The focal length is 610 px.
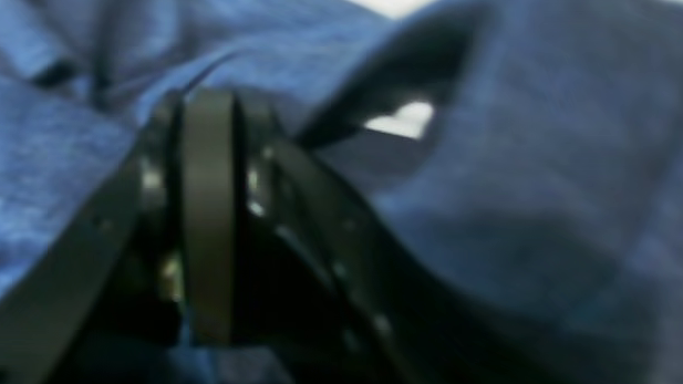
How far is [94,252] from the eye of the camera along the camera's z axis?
72 mm

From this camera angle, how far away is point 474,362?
0.06 m

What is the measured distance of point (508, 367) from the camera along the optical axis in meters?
0.06

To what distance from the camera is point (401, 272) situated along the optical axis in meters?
0.07

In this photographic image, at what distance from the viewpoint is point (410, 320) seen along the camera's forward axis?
0.07 metres

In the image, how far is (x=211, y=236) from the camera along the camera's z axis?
89mm

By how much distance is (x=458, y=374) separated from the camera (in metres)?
0.06

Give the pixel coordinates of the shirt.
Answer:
(603, 206)

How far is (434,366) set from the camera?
2.42 inches
